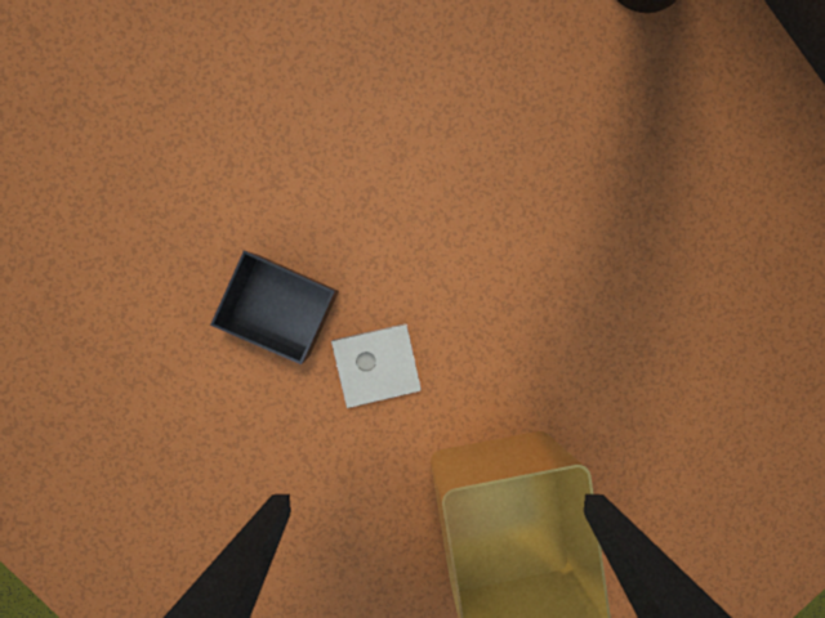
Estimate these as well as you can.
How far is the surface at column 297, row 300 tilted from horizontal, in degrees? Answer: about 0 degrees
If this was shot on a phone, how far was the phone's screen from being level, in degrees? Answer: about 5 degrees
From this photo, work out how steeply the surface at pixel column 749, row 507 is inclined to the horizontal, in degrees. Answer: about 0 degrees
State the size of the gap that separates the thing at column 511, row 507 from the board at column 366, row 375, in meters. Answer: about 0.065 m
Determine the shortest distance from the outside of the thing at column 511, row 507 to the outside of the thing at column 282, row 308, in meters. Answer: about 0.151 m
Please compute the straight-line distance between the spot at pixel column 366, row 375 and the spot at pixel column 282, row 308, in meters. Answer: about 0.099 m
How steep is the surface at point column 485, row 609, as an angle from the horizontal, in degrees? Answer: about 90 degrees
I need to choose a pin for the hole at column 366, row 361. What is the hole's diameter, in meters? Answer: about 0.018 m
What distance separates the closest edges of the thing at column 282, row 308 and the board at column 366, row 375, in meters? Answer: about 0.014 m
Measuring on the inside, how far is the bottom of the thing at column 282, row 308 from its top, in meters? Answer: about 0.037 m
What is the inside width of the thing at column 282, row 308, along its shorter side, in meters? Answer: about 0.064 m
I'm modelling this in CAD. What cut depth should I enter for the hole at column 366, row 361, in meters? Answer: about 0.010 m
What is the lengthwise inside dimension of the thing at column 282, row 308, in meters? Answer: about 0.077 m
